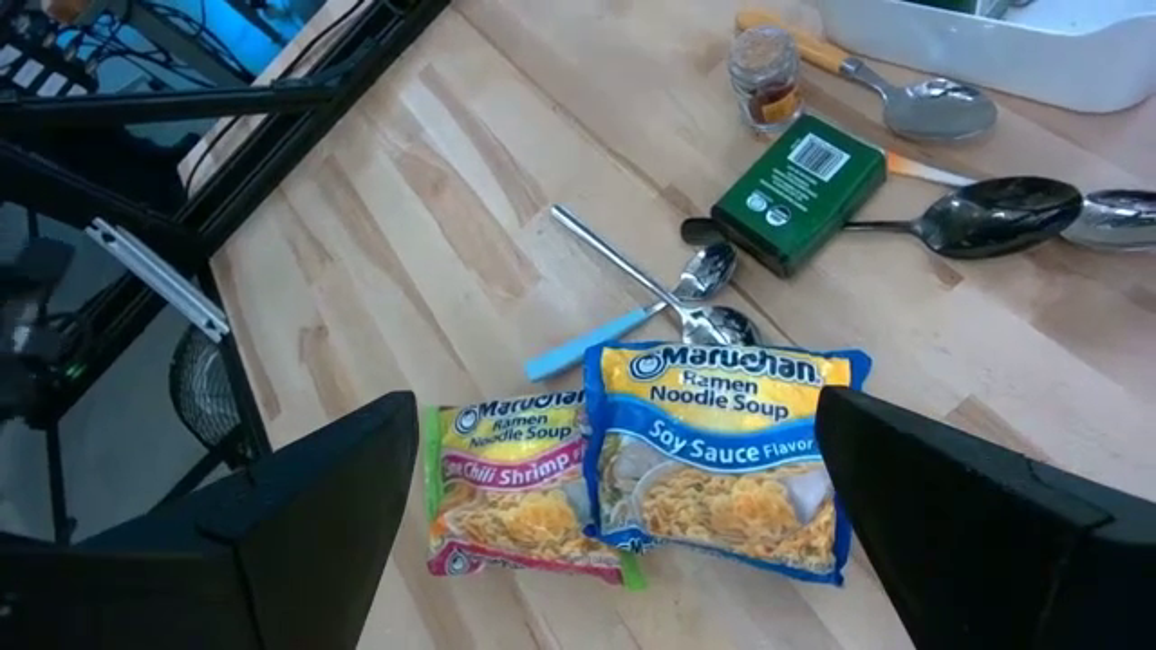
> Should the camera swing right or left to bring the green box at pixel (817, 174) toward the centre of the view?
right
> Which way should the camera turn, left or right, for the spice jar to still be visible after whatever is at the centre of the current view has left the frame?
right
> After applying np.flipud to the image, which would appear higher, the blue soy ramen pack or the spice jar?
the blue soy ramen pack
